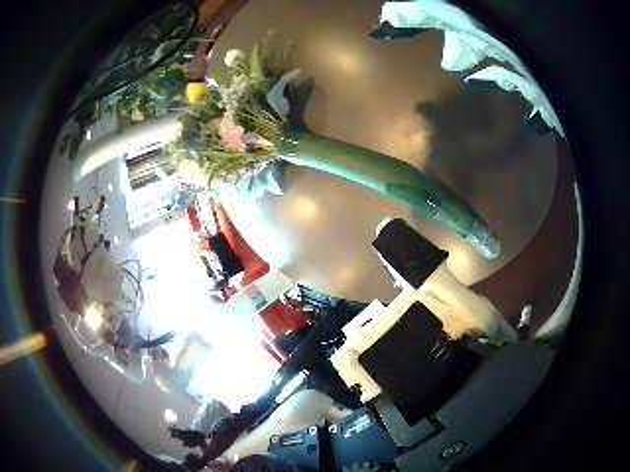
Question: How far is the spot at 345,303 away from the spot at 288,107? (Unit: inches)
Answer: Looks like 18.3in.

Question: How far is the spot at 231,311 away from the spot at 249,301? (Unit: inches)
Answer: Looks like 2.5in.

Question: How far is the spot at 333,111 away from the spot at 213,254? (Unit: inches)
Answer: Looks like 48.7in.

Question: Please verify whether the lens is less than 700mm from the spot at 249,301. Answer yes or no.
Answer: yes

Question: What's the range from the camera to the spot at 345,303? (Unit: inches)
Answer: I'd say 15.4in.

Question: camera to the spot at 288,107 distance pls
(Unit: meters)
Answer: 0.177m from the camera.

